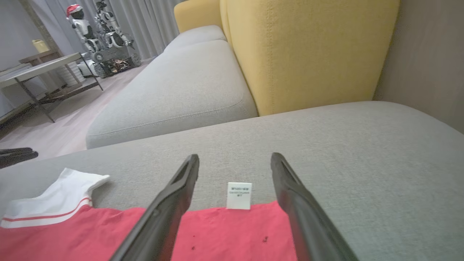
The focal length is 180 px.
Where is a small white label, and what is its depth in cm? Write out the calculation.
Position in the image: (239, 195)
Endpoints: (238, 209), (240, 182)
Apparent size = sqrt((240 - 238)**2 + (209 - 182)**2) = 27 px
Physical size ~ 3.0 cm
Distance from the camera = focal length * physical size / apparent size = 180 * 3.0 / 27 = 20.0 cm
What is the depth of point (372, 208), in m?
0.18
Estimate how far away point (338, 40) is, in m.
0.37
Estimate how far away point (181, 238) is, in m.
0.18
